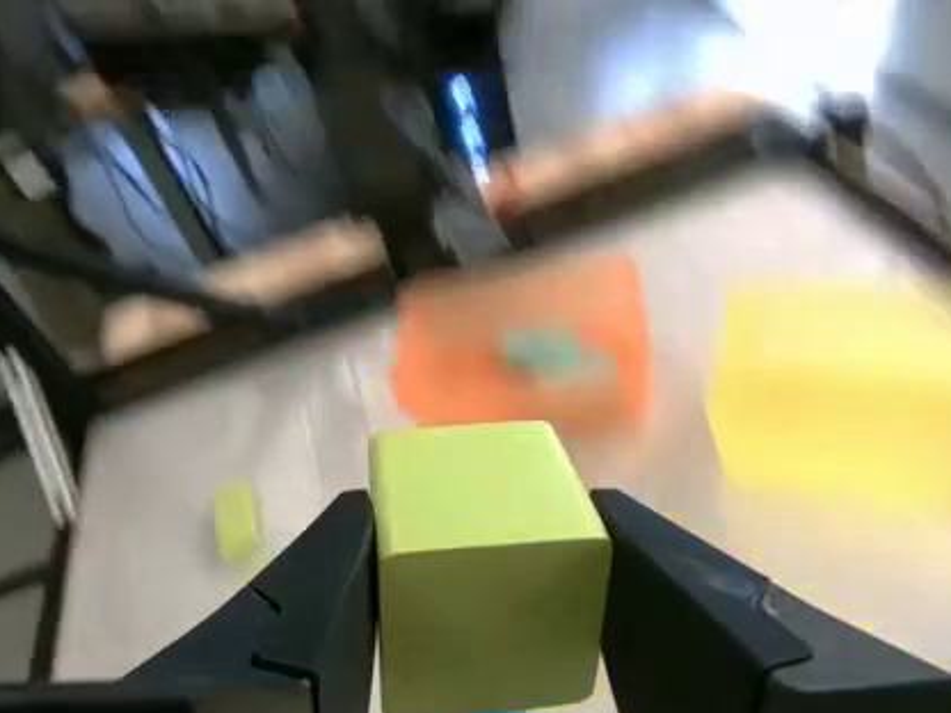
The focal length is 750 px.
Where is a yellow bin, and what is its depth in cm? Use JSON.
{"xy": [894, 389], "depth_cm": 49.2}
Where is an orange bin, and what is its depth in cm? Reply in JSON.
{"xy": [574, 298], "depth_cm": 59.5}
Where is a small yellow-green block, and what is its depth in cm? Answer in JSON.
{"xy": [238, 517], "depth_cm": 57.4}
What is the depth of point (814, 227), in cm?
62.5
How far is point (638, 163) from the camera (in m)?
0.739
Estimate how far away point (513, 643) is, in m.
0.097
